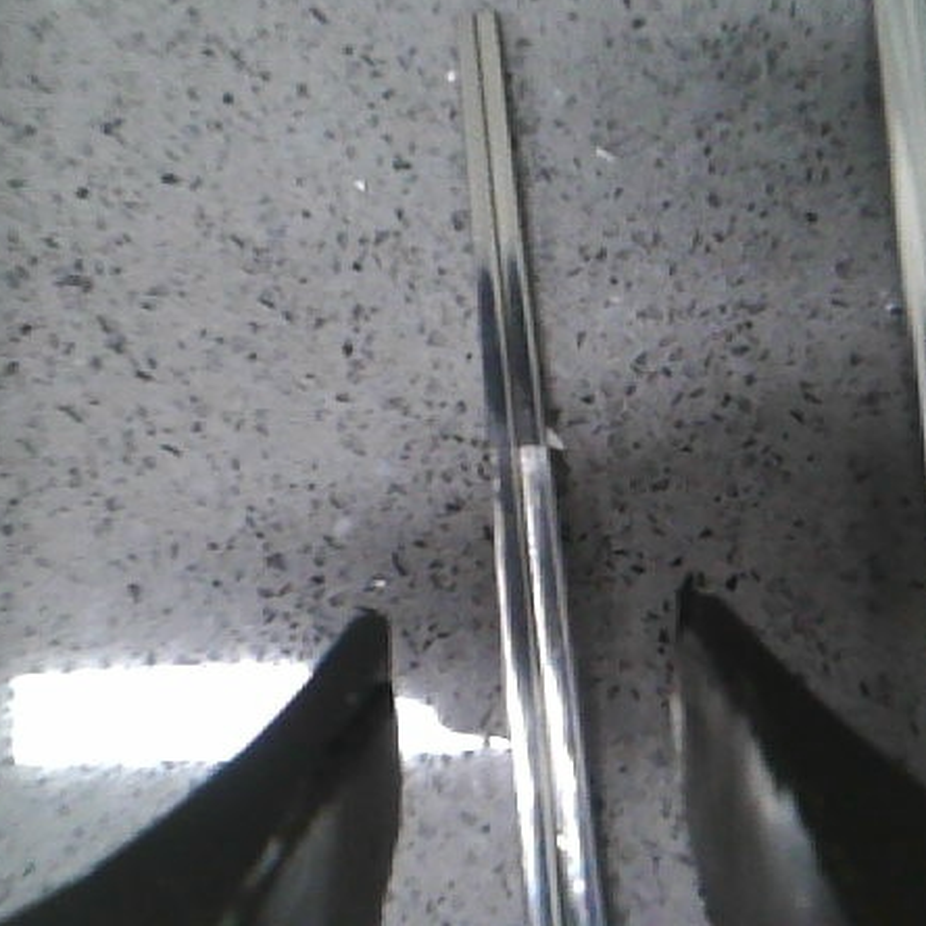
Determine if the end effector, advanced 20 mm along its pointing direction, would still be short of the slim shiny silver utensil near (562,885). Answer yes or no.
Yes.
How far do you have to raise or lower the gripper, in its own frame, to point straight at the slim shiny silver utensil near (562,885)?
Down 63 mm.
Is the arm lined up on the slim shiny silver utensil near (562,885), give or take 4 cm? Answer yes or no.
No.
